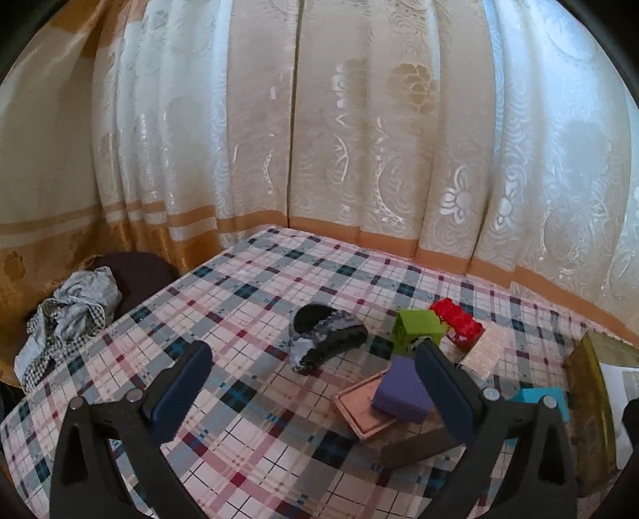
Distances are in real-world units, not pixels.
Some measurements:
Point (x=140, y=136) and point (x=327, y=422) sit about 30 inches from each other.
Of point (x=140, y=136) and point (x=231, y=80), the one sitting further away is point (x=140, y=136).
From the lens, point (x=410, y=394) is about 5 inches away.
